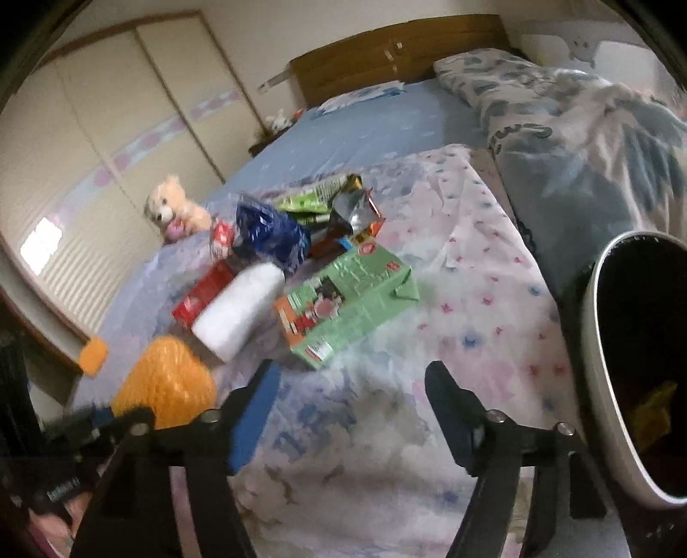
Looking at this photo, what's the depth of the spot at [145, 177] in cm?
The depth is 118.4 cm.
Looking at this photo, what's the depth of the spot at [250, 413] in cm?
The depth is 7.8 cm.
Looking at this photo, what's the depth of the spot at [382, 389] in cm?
The depth is 14.0 cm.
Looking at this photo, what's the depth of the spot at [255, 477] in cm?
The depth is 12.6 cm.
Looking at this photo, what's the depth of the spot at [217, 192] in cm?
The depth is 98.9 cm.
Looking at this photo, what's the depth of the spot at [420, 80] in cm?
The depth is 146.9 cm.
